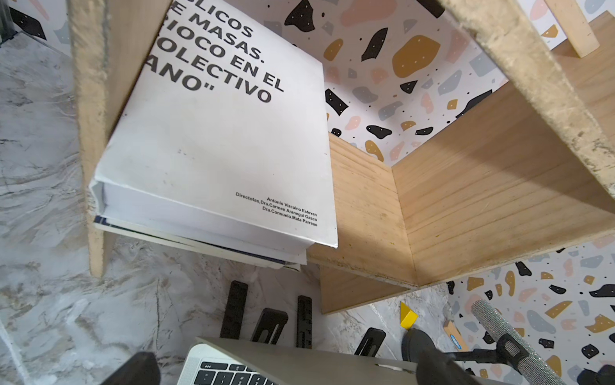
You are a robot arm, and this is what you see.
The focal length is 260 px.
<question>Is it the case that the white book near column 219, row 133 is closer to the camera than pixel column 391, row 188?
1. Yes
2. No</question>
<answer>1</answer>
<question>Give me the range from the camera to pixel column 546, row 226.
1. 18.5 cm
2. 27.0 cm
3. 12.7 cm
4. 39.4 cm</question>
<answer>2</answer>
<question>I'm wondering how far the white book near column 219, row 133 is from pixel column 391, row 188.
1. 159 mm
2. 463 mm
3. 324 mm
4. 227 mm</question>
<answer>3</answer>
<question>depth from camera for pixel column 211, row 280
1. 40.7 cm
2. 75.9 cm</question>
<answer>1</answer>
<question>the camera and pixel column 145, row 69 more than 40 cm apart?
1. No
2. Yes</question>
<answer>1</answer>
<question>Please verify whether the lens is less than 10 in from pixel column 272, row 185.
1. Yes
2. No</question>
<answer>1</answer>
